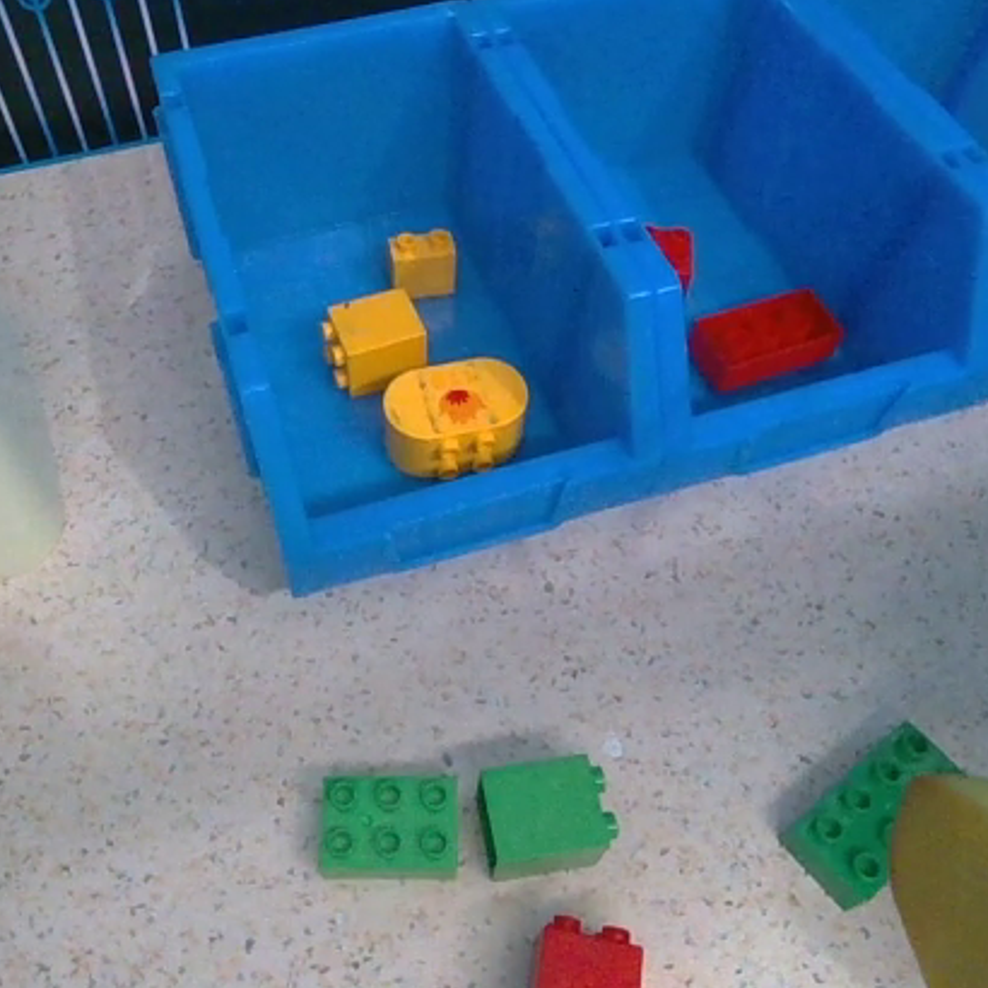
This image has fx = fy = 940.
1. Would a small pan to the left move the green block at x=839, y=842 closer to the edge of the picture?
yes
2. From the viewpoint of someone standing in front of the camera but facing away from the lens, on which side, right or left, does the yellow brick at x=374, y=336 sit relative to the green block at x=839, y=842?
left
